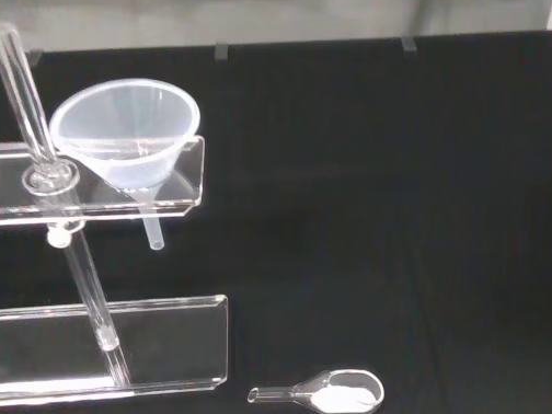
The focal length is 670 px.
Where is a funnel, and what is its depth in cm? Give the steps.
Location: (129, 130)
Edge pixels: (106, 181), (192, 99)
Apparent size = √((192 - 106)² + (181 - 99)²) = 119 px
True size ≈ 7.7 cm
Depth = focal length · true size / apparent size = 670 · 7.7 / 119 = 43.4 cm
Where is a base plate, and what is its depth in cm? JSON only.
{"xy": [177, 343], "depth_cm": 57.3}
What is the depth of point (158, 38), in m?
1.281
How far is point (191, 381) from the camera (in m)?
0.546
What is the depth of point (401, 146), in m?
0.788
